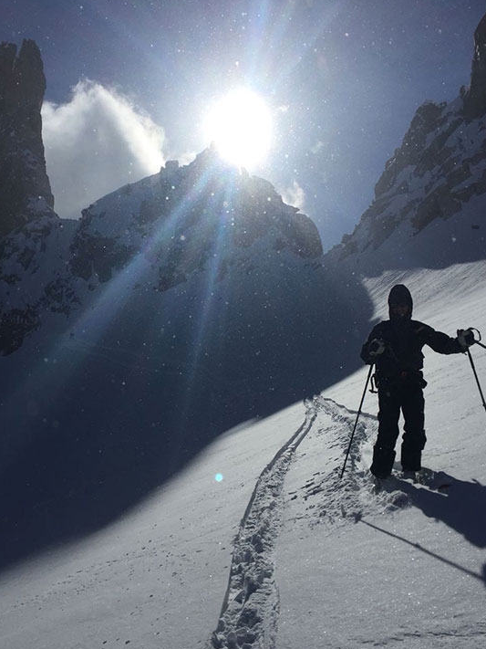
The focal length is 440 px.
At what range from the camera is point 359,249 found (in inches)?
2881

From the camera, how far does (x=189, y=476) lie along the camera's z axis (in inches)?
670

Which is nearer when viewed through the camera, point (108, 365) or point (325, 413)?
point (325, 413)

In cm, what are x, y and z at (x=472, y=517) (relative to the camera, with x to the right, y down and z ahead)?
(196, 165, 390)

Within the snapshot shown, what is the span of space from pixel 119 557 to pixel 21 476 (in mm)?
33545

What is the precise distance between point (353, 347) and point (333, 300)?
64.0ft

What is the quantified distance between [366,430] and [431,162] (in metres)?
73.5

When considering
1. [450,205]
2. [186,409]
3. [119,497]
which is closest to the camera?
[119,497]

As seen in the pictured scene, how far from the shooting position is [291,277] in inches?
3058

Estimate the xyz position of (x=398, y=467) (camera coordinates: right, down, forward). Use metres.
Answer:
(2.08, 1.92, 6.06)

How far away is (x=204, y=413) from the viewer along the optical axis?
125ft

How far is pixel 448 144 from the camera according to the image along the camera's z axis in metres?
68.6

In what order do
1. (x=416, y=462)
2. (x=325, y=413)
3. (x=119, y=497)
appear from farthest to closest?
1. (x=119, y=497)
2. (x=325, y=413)
3. (x=416, y=462)

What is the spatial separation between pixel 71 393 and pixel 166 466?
3485cm

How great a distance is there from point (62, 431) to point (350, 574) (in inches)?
1820

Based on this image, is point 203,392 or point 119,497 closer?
point 119,497

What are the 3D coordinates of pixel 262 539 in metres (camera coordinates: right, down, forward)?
(0.22, 2.51, 5.27)

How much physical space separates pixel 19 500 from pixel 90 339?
157 feet

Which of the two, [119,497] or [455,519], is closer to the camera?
[455,519]

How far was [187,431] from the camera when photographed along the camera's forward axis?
34108 mm

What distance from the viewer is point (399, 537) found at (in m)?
4.00

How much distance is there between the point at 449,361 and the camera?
538 inches

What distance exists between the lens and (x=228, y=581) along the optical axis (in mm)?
4398
